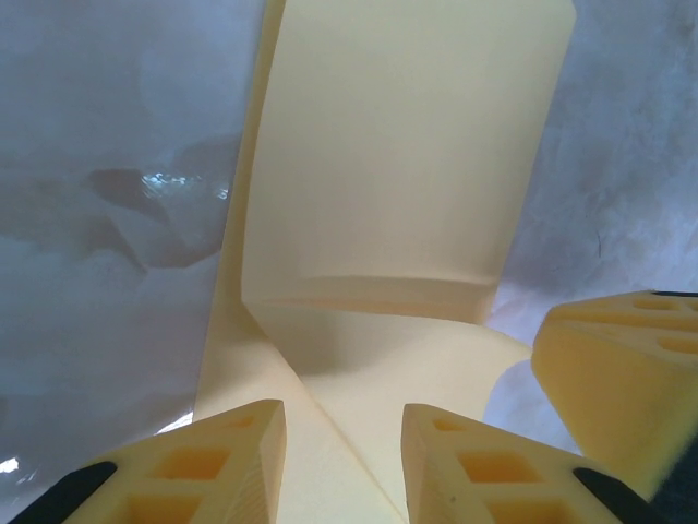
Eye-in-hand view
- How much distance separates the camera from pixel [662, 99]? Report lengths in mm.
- It's roughly 186 mm from the lens.
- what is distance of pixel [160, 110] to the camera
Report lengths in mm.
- Approximately 83 mm.
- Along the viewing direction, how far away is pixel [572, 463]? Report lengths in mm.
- Maybe 65 mm.
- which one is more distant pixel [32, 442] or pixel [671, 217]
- Looks like pixel [671, 217].
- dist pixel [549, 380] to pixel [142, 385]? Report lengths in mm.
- About 100 mm.
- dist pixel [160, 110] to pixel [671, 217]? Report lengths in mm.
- Just about 244 mm.
